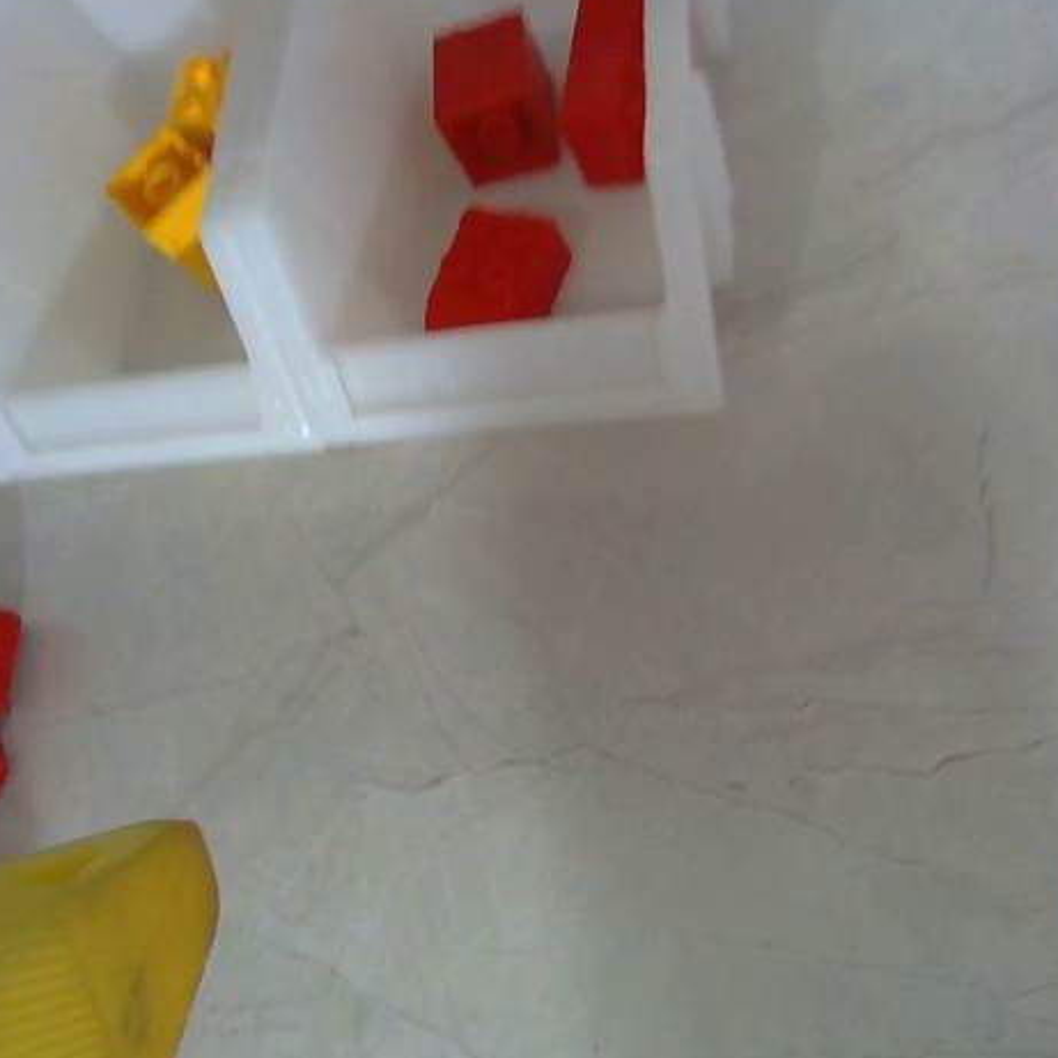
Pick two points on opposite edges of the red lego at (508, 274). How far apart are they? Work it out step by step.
True span ~ 3.8 cm
Opposite edges: (441, 266), (564, 282)
Span in pixels = sqrt((564 - 441)**2 + (282 - 266)**2) = 124 px
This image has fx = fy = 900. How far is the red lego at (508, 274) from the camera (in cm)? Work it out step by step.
Distance = focal length * true span / span in pixels = 900 * 3.8 / 124 = 27.6 cm
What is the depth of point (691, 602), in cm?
24.9
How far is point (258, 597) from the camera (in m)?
0.290
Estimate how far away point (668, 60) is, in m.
0.208
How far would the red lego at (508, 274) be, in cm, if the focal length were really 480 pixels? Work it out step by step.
Distance = focal length * true span / span in pixels = 480 * 3.8 / 124 = 14.7 cm
